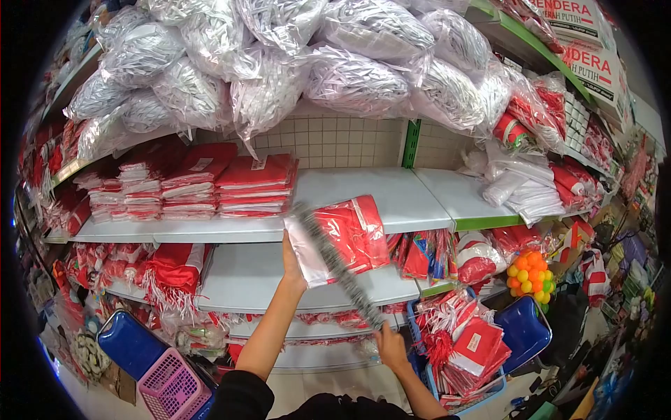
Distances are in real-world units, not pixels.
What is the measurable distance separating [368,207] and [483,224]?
16.22 inches

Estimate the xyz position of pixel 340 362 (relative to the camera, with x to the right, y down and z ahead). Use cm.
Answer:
(-2.3, 91.5, 107.2)

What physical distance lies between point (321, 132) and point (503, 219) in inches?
29.24

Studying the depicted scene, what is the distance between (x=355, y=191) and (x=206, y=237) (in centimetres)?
46.2

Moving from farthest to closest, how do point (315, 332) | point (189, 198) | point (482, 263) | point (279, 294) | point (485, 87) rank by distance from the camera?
point (315, 332), point (482, 263), point (189, 198), point (279, 294), point (485, 87)

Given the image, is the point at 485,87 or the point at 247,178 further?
the point at 247,178

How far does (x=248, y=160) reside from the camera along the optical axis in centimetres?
58.6

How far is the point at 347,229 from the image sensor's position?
51.0 cm

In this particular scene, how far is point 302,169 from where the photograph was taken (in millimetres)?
802

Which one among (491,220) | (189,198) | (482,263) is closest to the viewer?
(189,198)

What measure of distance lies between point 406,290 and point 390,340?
362mm

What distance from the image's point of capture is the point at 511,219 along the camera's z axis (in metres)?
0.630

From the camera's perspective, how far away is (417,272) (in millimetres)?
775

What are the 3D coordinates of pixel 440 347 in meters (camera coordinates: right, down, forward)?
(0.363, 0.511, 0.630)

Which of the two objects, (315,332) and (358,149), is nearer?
(358,149)

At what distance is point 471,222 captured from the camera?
58.8 centimetres

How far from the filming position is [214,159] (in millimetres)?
580

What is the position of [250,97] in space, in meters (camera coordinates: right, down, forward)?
(-0.118, -0.143, 0.223)

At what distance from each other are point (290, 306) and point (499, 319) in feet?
3.383

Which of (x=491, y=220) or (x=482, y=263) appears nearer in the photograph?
(x=491, y=220)

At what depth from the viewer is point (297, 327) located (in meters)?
0.972

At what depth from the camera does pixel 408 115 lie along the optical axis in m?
0.306

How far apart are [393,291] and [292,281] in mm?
486
